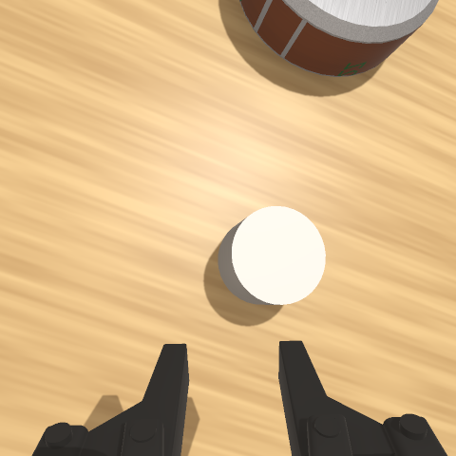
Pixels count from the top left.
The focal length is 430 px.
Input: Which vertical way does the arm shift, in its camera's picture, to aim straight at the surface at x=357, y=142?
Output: up
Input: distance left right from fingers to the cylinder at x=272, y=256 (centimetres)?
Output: right 1.5
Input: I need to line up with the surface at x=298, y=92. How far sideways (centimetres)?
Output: right 3.1
